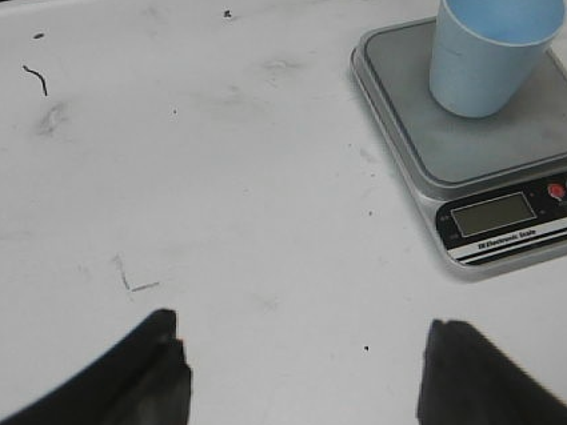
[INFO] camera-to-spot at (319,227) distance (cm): 44
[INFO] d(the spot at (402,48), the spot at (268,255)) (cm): 18
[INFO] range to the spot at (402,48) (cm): 47
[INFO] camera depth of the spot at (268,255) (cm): 43
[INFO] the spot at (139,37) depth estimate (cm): 52
